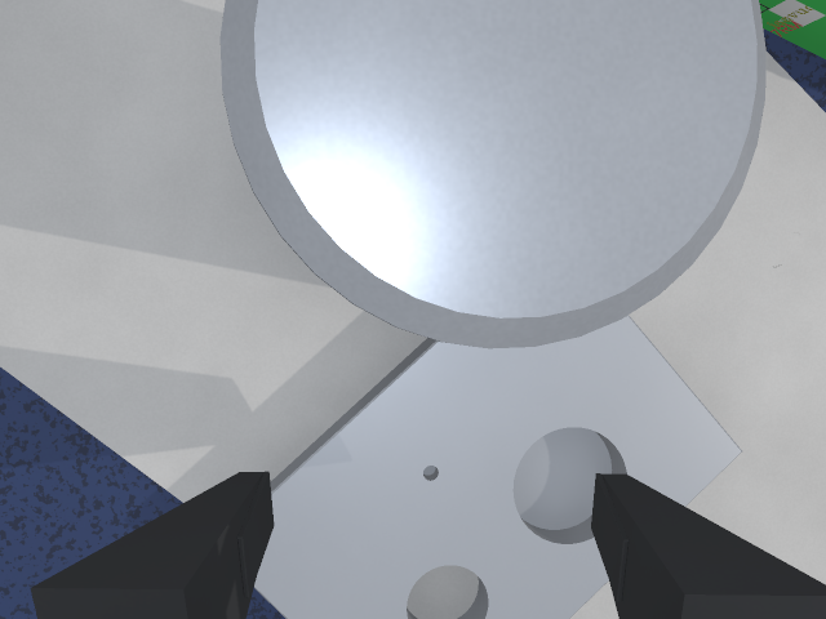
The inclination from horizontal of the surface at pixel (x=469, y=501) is 0°.
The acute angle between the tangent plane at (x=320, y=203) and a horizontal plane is 0°.
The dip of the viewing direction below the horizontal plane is 81°.
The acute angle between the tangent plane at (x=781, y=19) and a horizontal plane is 90°.
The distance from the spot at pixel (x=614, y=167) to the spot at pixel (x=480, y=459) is 13 cm.
